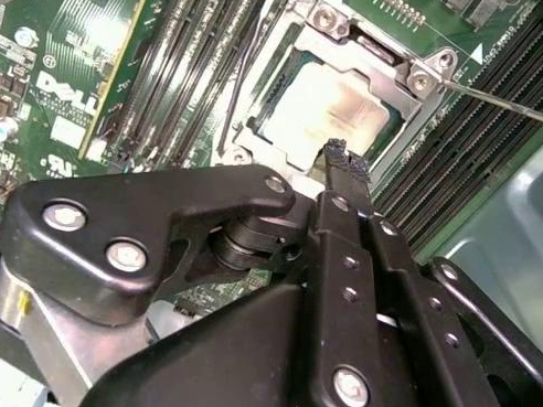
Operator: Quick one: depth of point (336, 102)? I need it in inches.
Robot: 7.1 inches.
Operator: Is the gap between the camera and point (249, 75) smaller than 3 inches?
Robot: No.
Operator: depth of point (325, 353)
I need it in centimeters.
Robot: 6.5 centimeters.
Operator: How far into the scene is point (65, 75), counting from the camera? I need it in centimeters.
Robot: 19.0 centimeters.
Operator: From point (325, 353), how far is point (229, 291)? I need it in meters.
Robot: 0.191 meters.
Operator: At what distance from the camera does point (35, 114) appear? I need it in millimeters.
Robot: 200 millimeters.
